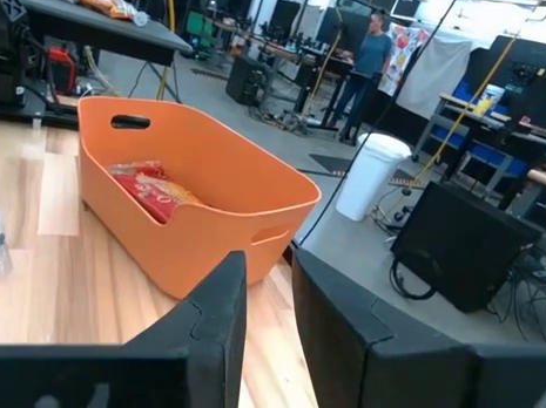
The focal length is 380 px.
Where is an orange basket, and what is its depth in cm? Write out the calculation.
Pixel: (258, 196)
Endpoints: (80, 136), (277, 261)
Span in pixels = √((277 − 80)² + (261 − 136)²) = 233 px
Actual span ≈ 27.9 cm
Distance from the camera = focal length × actual span / span in pixels = 380 × 27.9 / 233 = 45.5 cm
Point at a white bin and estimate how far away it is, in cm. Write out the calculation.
Pixel: (384, 151)
Endpoints: (352, 164), (383, 185)
Span in pixels = √((383 − 352)² + (185 − 164)²) = 37 px
Actual span ≈ 26.1 cm
Distance from the camera = focal length × actual span / span in pixels = 380 × 26.1 / 37 = 268.1 cm
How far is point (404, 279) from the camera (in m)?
2.195
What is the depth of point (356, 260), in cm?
225.4
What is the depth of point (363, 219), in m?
2.860
